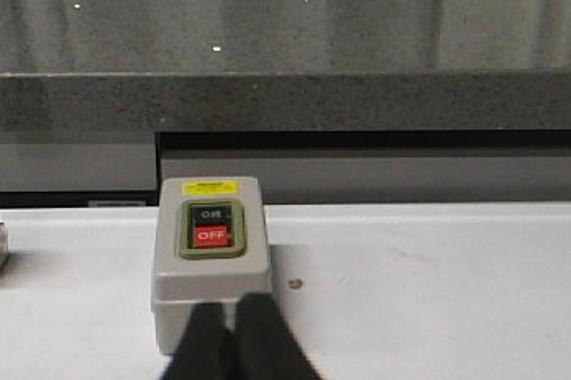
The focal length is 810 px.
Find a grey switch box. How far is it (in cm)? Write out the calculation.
Location: (210, 239)
Edge pixels: (155, 266), (269, 266)
Apparent size = 269 - 155 = 114 px
True size: about 5.6 cm
Distance = focal length * true size / apparent size = 810 * 5.6 / 114 = 39.8 cm
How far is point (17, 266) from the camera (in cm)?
48.3
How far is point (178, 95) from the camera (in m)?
0.518
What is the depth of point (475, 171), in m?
0.554
